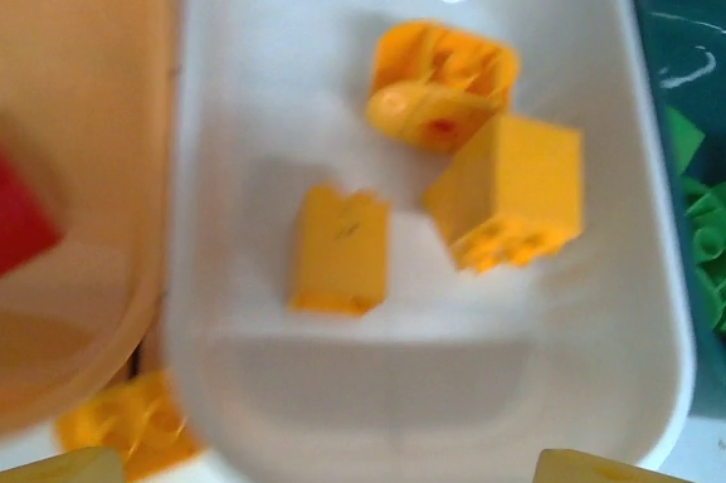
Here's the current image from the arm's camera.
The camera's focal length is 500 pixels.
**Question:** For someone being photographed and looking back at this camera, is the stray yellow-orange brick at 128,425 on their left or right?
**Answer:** right

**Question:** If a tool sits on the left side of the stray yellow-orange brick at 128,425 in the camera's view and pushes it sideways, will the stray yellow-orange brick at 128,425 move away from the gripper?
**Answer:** no

